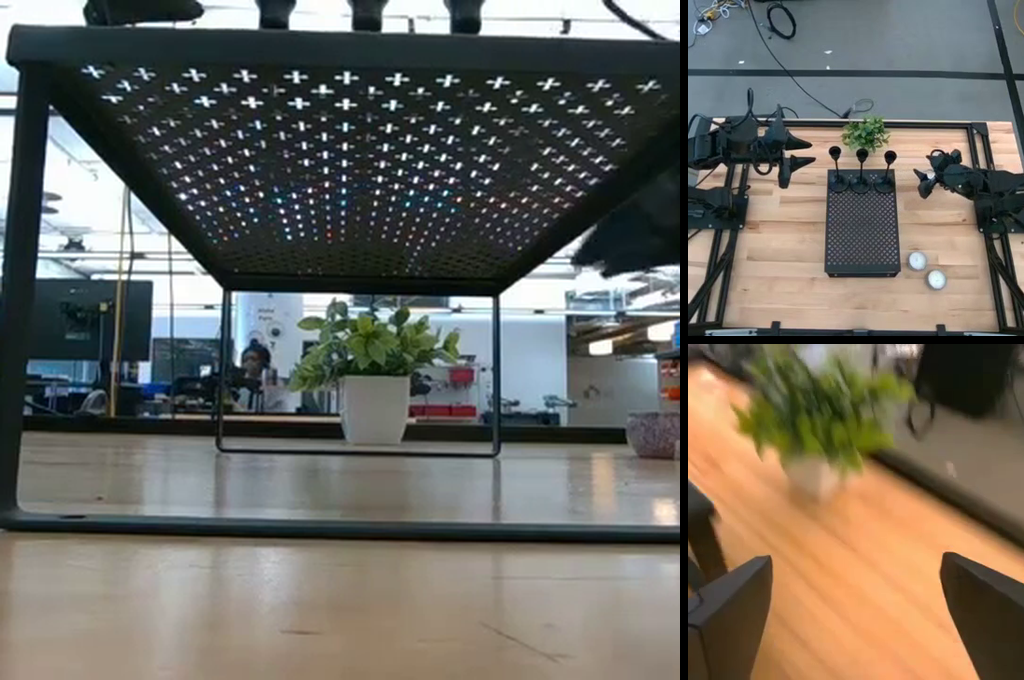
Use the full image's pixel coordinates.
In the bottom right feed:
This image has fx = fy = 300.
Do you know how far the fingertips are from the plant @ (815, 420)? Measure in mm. 188
